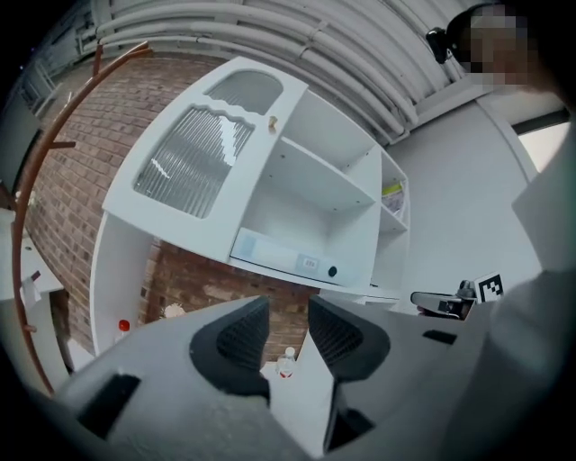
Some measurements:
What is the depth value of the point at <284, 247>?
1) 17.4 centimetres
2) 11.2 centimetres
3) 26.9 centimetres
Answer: 3)
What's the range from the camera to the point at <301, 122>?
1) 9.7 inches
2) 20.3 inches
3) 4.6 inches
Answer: 2)
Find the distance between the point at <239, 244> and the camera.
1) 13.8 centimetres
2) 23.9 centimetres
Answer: 2)
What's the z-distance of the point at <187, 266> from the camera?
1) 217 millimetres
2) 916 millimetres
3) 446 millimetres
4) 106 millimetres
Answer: 3)
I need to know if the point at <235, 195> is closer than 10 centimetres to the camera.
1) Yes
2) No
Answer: 2)
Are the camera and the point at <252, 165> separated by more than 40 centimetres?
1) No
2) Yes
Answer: 1)
